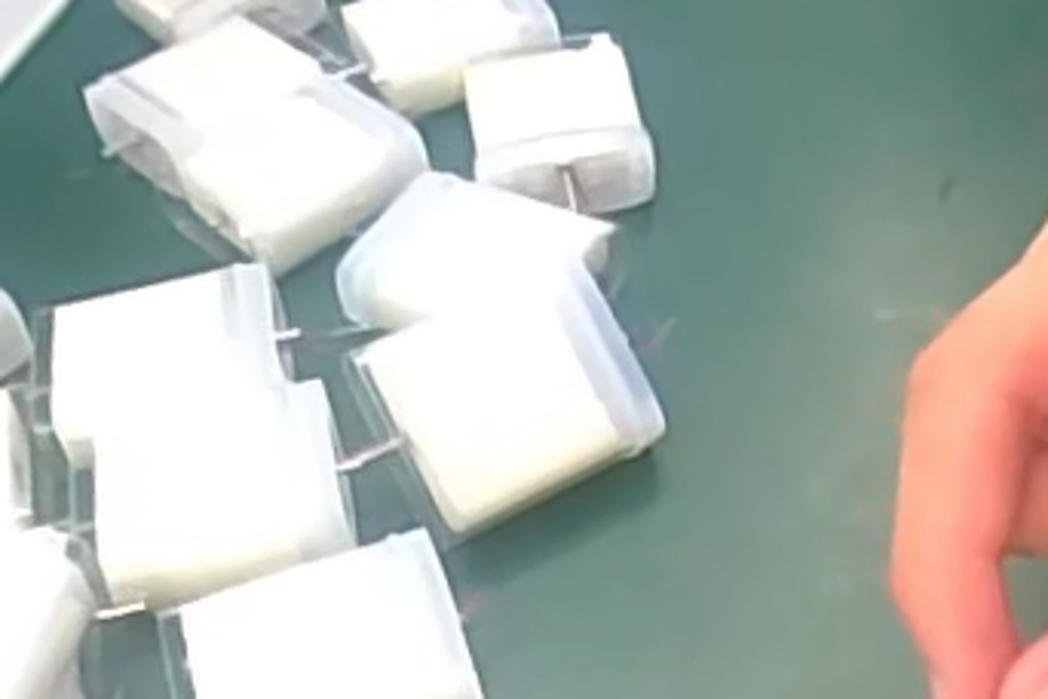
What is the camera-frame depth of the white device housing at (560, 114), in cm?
42.0
